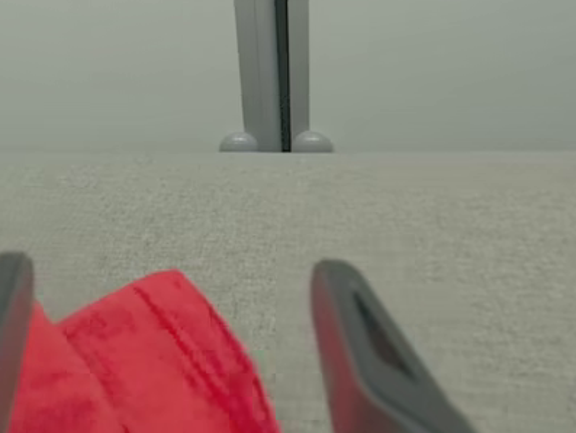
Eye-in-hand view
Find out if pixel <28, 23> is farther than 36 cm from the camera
Yes
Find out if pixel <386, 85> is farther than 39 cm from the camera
Yes
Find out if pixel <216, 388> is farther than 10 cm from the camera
Yes
